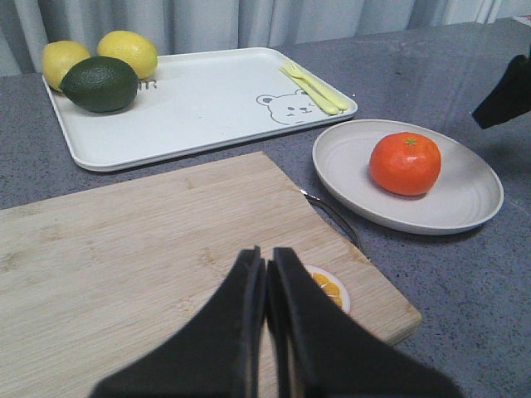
- If the orange near (404, 163) is your reference, is the tray near (211, 99) up or down in this image?
Options: up | down
- up
- Is a gripper opening of 12 centimeters too small to fit around the orange near (404, 163)?
Options: Yes | No
- No
- hey, in this photo is the plate near (465, 198) on the left or right side of the tray near (211, 99)?
Options: right | left
- right
- Moving the tray near (211, 99) toward the plate near (465, 198): up or down, as seen in the picture?
Options: down | up
- down
- Which way must the tray near (211, 99) move to reach the orange near (404, 163), left or right?
Options: left | right
- right
